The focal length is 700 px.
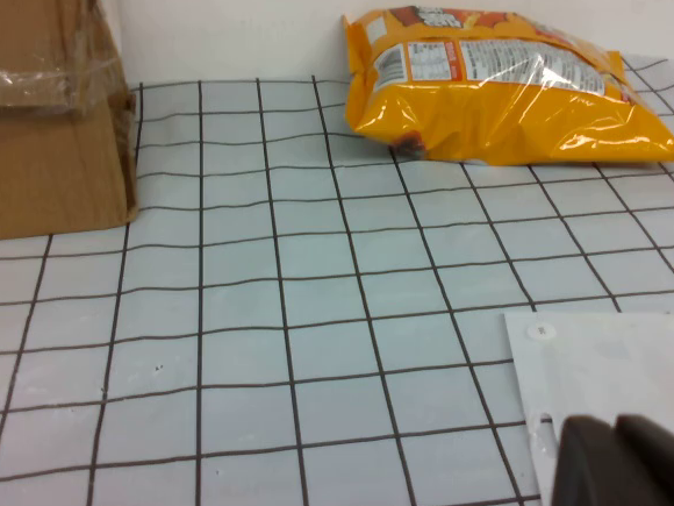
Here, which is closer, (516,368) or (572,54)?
(516,368)

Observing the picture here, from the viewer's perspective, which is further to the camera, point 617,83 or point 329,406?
point 617,83

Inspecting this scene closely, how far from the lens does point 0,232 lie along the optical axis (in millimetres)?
451

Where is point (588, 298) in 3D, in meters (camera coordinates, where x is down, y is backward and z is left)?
(0.028, -0.439, -0.155)

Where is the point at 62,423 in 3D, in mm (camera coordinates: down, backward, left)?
(86, -351, 138)

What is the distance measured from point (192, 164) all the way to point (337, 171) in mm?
109

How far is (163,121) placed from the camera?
22.67 inches

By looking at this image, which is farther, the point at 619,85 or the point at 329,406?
the point at 619,85

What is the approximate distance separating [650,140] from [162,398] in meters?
0.403

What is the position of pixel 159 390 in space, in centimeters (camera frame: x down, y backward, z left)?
(7.2, -36.9, 9.4)

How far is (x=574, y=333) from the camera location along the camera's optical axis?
1.358 ft

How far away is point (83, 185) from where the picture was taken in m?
0.439

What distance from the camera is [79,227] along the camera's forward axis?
462 millimetres

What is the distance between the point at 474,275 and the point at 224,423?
0.189 m

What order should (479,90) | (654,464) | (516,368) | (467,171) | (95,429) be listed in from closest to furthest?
(654,464)
(95,429)
(516,368)
(479,90)
(467,171)

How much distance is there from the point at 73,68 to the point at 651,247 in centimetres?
37.8

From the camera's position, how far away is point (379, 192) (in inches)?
20.37

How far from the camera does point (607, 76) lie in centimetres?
56.7

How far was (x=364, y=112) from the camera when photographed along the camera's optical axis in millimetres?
501

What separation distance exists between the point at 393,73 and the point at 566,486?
1.394 ft

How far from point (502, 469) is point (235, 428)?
0.133m

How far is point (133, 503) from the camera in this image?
0.320 metres

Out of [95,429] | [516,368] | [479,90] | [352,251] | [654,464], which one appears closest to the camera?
[654,464]
